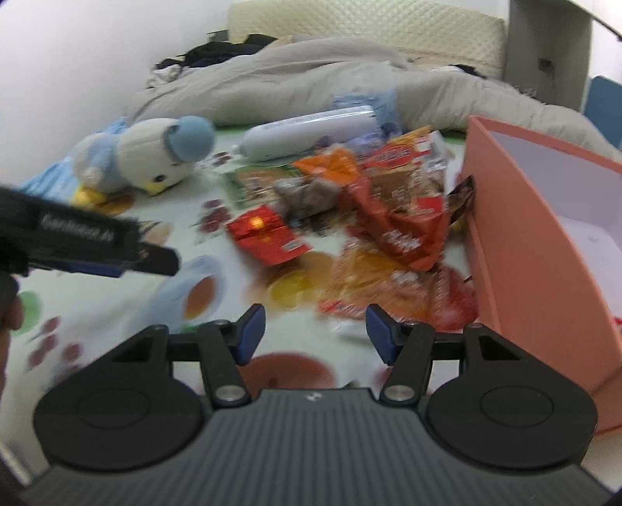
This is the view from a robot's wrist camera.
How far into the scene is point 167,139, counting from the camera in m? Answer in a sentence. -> The estimated depth of point 167,139 from the camera is 0.324m.
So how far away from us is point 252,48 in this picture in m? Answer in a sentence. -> The distance from the camera to point 252,48 is 1.171m.
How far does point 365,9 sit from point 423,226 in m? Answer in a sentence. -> Taking depth into account, point 423,226 and point 365,9 are 1.773m apart.
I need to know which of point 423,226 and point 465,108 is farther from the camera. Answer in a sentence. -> In this photo, of point 423,226 and point 465,108, the more distant one is point 465,108.
